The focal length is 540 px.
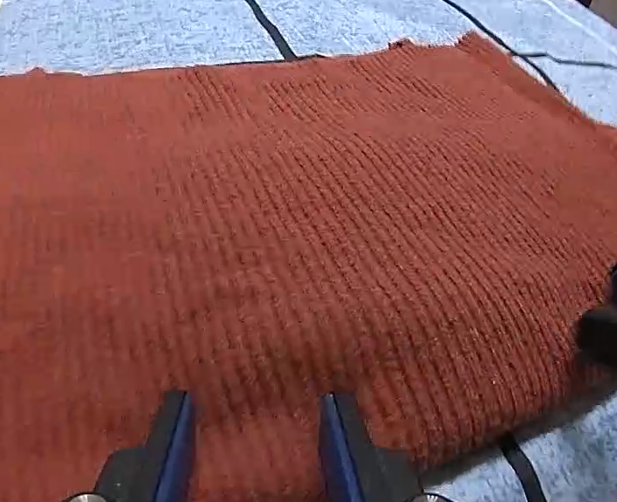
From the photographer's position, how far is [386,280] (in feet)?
0.490

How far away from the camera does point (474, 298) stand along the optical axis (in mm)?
150

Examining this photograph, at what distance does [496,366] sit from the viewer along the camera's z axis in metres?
0.140

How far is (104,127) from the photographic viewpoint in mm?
196

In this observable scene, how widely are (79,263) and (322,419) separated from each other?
0.259 ft

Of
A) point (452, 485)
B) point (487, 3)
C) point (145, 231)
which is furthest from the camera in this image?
point (487, 3)

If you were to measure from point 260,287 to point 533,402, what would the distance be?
0.277 ft

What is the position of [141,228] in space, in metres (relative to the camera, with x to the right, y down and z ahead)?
(-0.049, -0.007, 0.155)

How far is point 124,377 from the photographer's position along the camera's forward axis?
11.9 cm

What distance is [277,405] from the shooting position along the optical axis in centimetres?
12.5

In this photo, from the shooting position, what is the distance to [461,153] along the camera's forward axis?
0.693 feet

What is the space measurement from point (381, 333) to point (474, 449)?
0.044m

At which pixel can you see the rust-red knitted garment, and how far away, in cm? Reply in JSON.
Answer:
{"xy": [225, 242], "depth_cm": 15.4}

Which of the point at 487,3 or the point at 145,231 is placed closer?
the point at 145,231

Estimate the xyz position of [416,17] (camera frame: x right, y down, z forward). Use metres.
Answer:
(0.077, -0.160, 0.341)

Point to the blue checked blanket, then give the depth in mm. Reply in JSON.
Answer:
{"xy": [103, 15], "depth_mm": 282}

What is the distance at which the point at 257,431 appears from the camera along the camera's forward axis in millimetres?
120

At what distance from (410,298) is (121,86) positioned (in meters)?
0.162

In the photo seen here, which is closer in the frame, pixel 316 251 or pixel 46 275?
pixel 46 275
